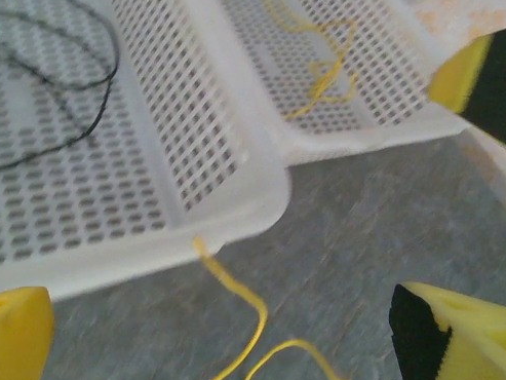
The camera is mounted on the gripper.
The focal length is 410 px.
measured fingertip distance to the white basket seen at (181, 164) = 22 cm
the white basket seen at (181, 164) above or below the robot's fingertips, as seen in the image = above
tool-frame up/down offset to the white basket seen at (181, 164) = down 7 cm
